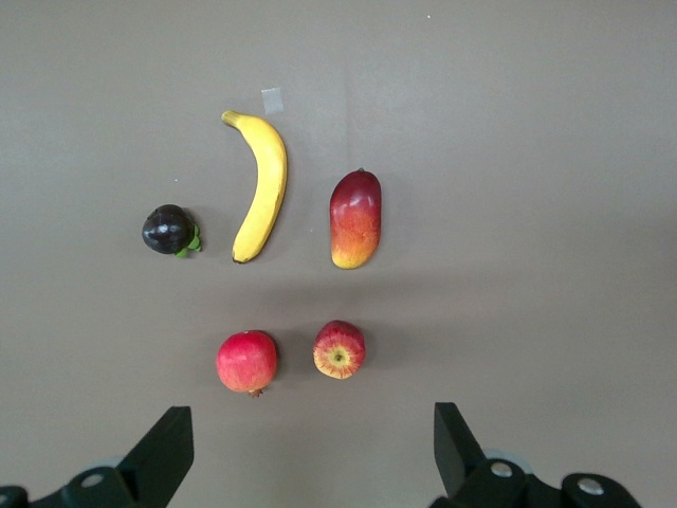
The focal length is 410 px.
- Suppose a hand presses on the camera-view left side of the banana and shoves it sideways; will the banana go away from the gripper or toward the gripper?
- toward the gripper
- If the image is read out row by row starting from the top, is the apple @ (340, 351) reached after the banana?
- yes
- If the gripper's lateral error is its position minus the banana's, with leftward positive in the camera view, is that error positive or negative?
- negative
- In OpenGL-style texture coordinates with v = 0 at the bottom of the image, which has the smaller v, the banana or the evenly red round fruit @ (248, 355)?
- the evenly red round fruit
